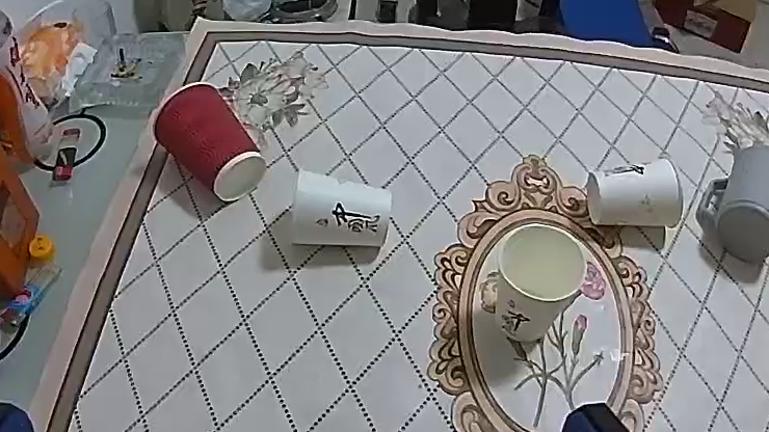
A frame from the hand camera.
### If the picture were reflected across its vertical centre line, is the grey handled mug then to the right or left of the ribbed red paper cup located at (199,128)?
left

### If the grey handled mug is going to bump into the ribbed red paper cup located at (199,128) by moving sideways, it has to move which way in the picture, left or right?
left

